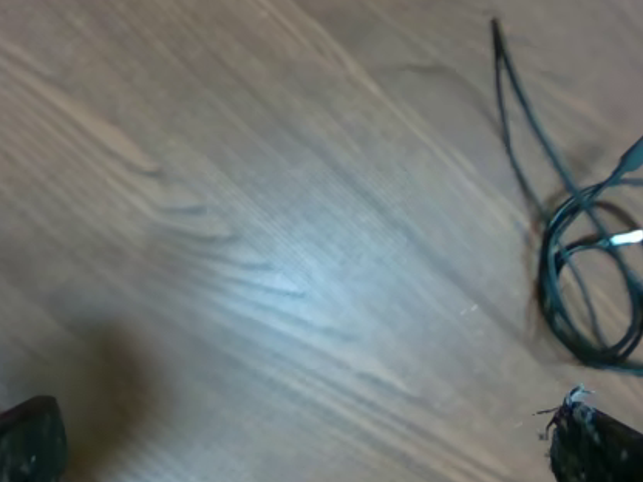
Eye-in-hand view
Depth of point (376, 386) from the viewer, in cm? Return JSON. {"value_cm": 37}
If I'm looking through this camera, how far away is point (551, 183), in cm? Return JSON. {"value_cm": 41}
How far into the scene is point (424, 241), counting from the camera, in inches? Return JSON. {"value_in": 15}
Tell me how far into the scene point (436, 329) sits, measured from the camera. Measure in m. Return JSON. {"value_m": 0.38}
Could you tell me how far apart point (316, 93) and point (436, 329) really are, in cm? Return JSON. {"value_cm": 20}
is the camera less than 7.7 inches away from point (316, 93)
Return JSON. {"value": false}
